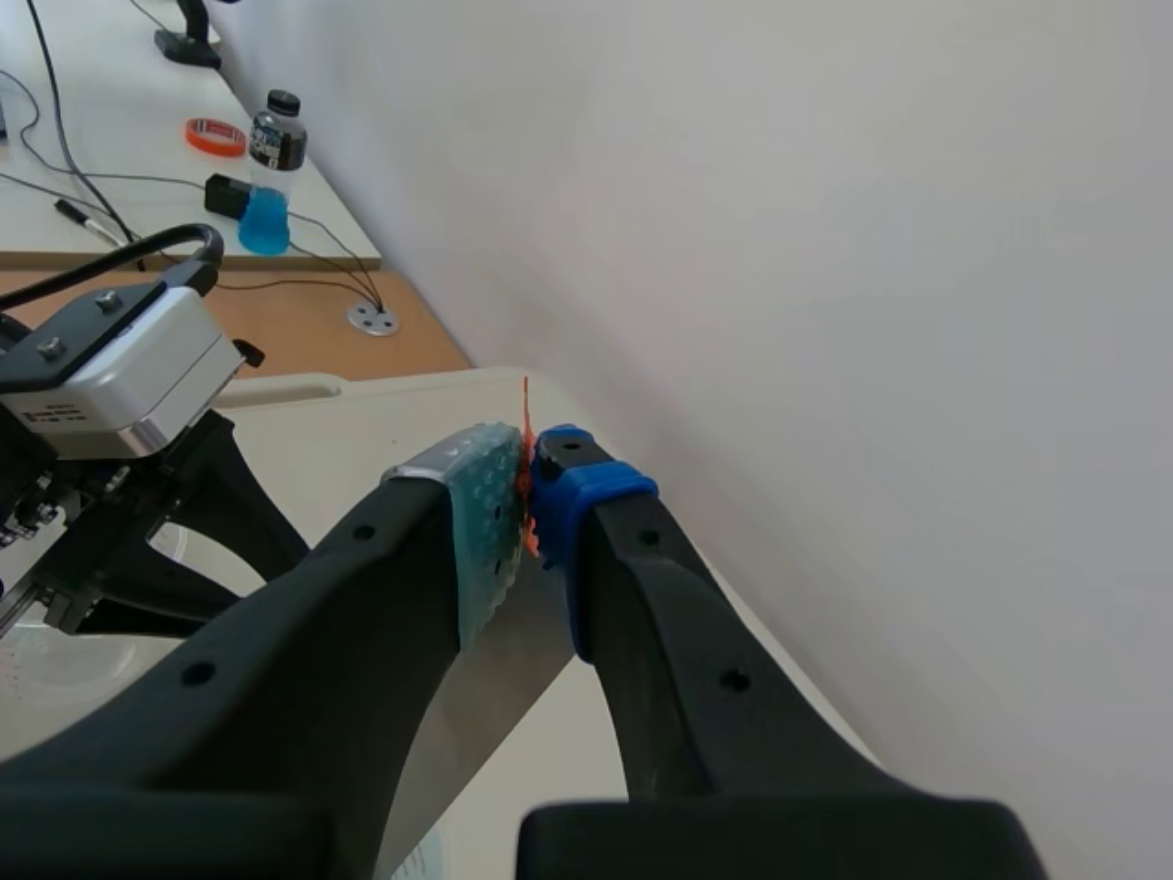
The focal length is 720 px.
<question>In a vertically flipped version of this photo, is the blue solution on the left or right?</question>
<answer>Left</answer>
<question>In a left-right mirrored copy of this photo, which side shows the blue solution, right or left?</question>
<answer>Right</answer>
